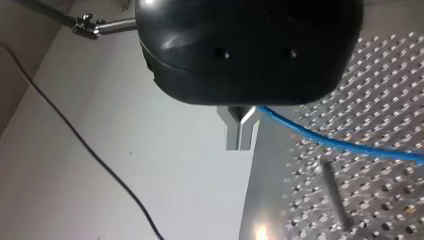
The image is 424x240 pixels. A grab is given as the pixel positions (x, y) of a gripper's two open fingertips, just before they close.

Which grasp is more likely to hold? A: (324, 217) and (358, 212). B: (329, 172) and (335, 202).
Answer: A

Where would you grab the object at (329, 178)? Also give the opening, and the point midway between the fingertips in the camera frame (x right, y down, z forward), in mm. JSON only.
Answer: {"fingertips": [[316, 190], [348, 183]], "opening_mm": 32, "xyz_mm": [122, 60, 319]}

